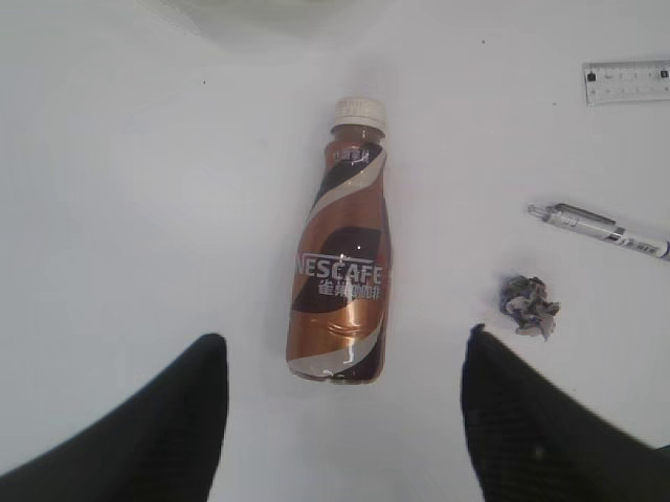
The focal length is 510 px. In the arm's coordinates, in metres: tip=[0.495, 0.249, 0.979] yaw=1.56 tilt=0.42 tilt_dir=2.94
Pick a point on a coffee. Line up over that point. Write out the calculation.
Coffee: at (343, 261)
Going straight down, the gripper lands at: (316, 304)
Gap right in the picture: about 0.015 m
Gap up in the picture: about 0.023 m
Picture right, in the arm's axes = (cos(yaw), sin(yaw)) = (cos(1.56), sin(1.56)) = (0.011, 1.000)
Picture up, in the arm's axes = (-sin(yaw), cos(yaw)) = (-1.000, 0.011)
Move = gap right * picture right + gap up * picture up = 0.015 * (0.011, 1.000) + 0.023 * (-1.000, 0.011) = (-0.023, 0.015) m
Target = tip + move = (0.495, 0.249) + (-0.023, 0.015) = (0.472, 0.264) m
Length of the move = sqrt((-0.023)^2 + 0.015^2) = 0.027 m
Lined up before moving (within 0.02 m)? 0.027 >= 0.02, so no
